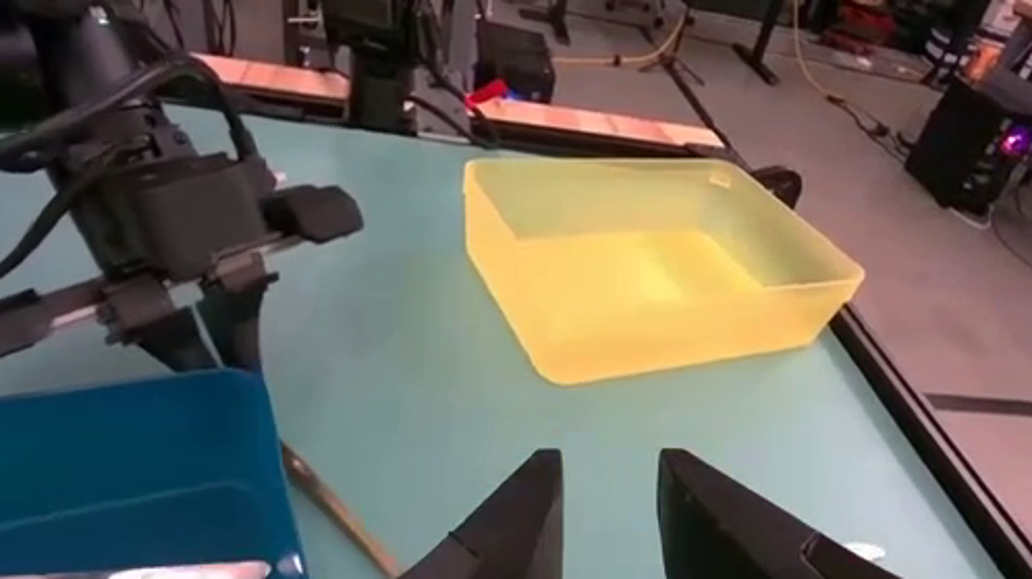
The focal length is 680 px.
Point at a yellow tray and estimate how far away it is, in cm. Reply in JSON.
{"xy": [655, 268], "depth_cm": 56.1}
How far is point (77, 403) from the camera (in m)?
0.265
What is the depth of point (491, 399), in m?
0.404
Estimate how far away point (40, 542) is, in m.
0.279
